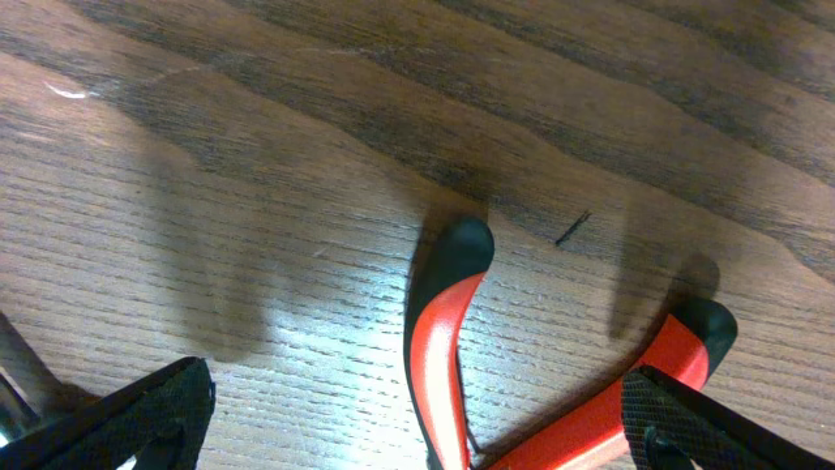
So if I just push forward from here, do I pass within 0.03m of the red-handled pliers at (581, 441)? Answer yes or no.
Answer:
No.
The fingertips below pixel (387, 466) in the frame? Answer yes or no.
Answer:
No.
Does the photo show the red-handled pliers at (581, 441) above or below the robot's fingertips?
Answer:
Below.
